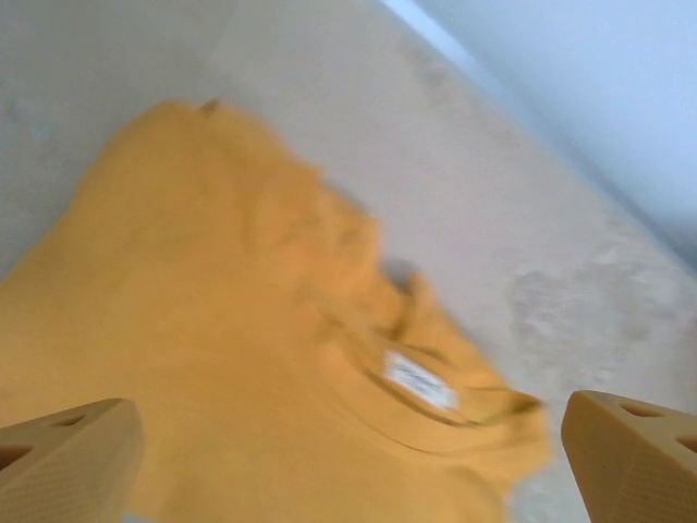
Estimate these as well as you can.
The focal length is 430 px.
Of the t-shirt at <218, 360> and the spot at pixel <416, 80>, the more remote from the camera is the spot at pixel <416, 80>.
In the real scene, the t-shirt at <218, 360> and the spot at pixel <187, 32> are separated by 6.9 inches, point to point.
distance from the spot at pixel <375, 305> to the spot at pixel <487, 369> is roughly 3.3 inches
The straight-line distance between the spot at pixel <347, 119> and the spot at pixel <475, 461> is 8.6 inches.
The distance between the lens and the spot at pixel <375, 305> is 9.1 inches.
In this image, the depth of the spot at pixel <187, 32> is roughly 8.9 inches.
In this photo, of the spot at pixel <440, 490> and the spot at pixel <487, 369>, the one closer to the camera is the spot at pixel <440, 490>.
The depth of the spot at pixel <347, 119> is 10.8 inches.
